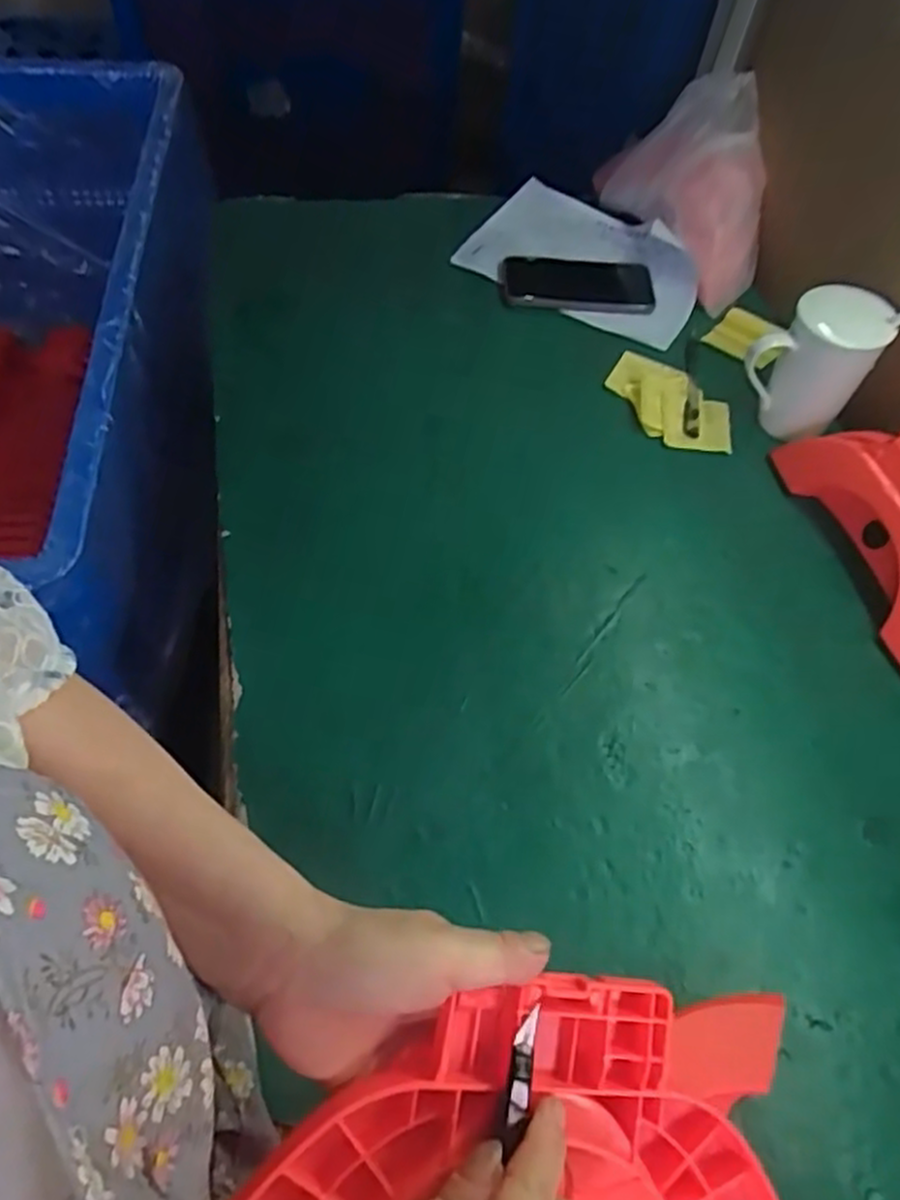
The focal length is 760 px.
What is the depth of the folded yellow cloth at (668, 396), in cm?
72.2
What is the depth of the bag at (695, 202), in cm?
77.5
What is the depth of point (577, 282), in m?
0.805
